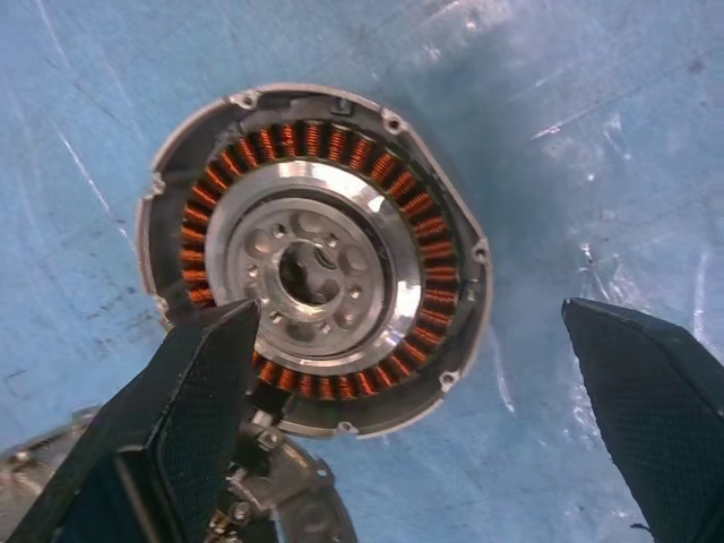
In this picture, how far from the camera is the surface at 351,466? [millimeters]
Close to 185 mm.
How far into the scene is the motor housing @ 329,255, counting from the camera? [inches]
Roughly 4.6 in from the viewpoint.
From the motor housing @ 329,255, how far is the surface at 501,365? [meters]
My estimate is 0.073 m.
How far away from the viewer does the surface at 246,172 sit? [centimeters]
Somewhere near 11.6 cm.
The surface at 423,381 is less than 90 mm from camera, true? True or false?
False.
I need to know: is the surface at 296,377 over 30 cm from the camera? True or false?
False.
